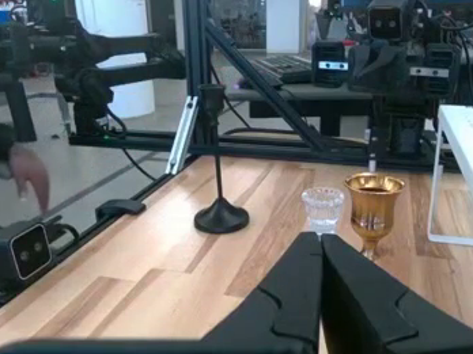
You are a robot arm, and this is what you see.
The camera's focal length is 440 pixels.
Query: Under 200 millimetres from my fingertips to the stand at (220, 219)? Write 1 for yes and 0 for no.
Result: 0
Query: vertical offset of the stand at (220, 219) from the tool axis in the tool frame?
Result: down 179 millimetres
